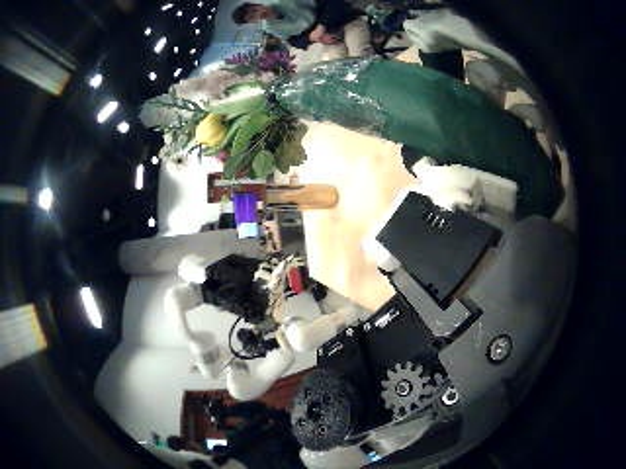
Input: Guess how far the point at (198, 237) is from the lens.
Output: 7 feet
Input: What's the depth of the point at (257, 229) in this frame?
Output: 8 feet
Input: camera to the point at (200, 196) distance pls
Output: 12 feet
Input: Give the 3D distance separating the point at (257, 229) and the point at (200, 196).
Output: 9 feet
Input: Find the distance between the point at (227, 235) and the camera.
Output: 8 feet
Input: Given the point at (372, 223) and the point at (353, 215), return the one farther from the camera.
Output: The point at (353, 215)
